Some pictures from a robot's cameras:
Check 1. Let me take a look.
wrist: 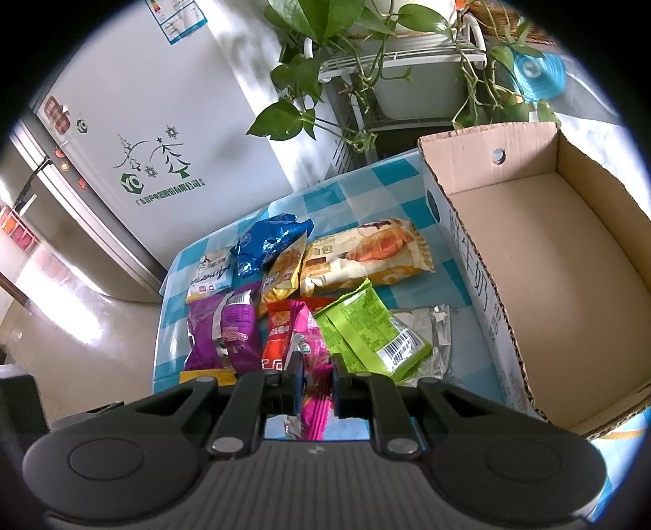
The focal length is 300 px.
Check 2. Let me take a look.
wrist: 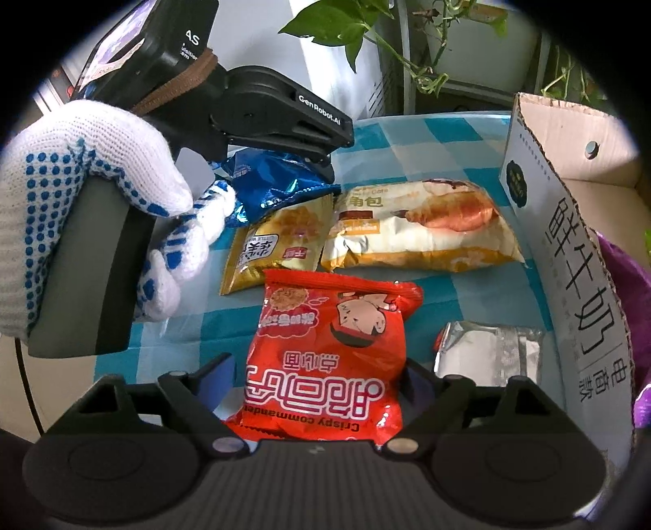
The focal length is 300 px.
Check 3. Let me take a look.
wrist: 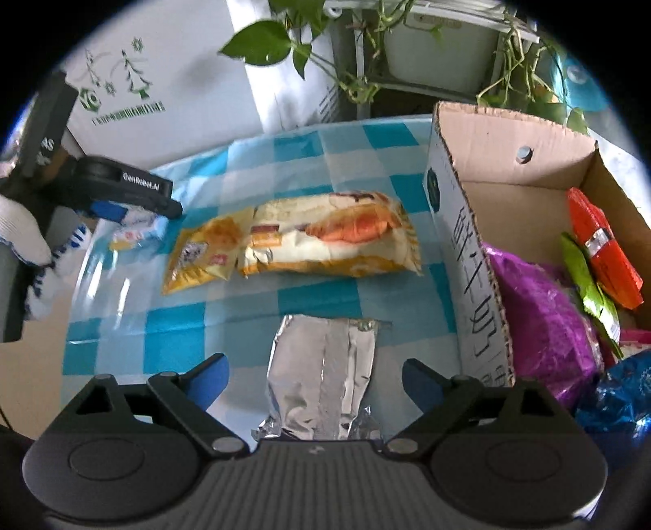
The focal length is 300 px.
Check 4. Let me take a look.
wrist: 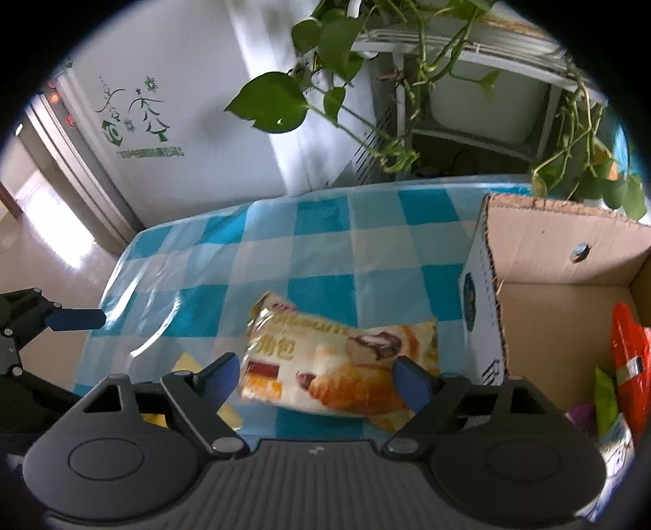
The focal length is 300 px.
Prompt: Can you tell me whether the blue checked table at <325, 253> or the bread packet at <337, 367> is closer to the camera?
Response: The bread packet.

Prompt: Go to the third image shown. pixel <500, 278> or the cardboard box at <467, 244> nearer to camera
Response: Pixel <500, 278>.

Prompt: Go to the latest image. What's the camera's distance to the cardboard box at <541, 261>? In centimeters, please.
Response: Approx. 17.4 cm.

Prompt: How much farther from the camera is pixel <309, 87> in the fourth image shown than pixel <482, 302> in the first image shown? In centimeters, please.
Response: 7.4 cm.

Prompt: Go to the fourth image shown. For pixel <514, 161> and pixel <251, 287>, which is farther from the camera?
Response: Pixel <514, 161>.

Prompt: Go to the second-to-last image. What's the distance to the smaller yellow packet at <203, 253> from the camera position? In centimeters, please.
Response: Approx. 22.5 cm.

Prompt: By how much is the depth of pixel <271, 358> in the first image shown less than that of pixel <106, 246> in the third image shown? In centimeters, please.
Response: 4.2 cm.

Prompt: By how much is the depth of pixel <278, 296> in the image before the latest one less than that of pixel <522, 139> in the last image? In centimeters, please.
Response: 16.6 cm.

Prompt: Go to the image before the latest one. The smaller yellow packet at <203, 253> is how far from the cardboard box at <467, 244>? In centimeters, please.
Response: Approx. 18.7 cm.

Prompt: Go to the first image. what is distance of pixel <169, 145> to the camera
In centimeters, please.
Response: Approx. 42.0 cm.

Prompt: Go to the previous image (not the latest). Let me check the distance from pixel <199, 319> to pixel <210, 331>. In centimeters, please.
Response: Approx. 1.5 cm.

